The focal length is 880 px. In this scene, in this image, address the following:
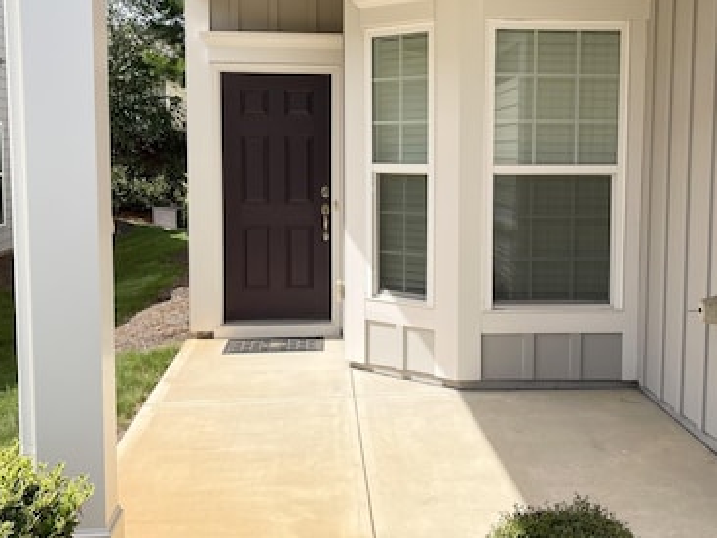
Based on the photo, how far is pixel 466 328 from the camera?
5.14m

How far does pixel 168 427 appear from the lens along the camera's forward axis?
4707 millimetres

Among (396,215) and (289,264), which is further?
(289,264)

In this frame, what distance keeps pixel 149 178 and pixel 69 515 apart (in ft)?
44.6

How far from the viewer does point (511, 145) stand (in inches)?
198

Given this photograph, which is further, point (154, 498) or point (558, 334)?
point (558, 334)

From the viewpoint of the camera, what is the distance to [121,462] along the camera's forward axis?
4222mm

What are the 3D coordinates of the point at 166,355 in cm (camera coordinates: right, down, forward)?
(-133, 60, 622)

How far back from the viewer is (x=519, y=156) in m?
5.04

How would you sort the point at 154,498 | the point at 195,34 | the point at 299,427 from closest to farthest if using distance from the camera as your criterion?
the point at 154,498 < the point at 299,427 < the point at 195,34

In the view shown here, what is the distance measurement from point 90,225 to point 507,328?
2942 mm

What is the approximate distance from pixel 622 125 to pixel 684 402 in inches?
62.8

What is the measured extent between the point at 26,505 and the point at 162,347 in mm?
4184

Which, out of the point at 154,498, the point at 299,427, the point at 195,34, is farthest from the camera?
the point at 195,34

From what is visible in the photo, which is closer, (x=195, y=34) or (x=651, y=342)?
(x=651, y=342)

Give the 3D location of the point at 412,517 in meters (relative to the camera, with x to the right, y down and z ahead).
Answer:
(0.21, 0.98, 3.53)

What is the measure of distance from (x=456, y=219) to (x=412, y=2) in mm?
1275

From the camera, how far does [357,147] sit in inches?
216

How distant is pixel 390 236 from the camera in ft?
17.9

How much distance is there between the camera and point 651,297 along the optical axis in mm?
4918

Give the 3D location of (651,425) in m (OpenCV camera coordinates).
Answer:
(1.52, 0.81, 4.55)

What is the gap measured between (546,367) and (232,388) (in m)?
1.89

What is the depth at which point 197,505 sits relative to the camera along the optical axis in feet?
12.1
